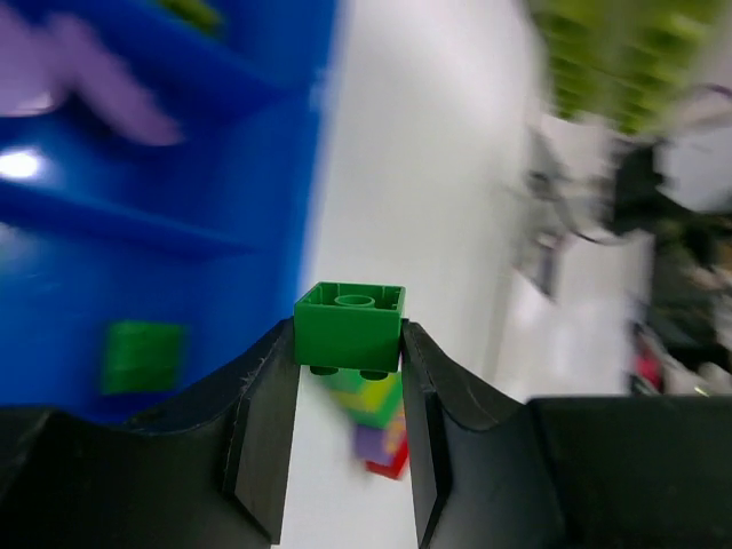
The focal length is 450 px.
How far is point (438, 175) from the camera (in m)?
0.427
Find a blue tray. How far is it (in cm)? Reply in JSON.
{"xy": [122, 231], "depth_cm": 19.8}
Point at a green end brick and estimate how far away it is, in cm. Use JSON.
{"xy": [143, 349], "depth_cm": 20.5}
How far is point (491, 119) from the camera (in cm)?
50.8
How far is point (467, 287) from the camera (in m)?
0.455
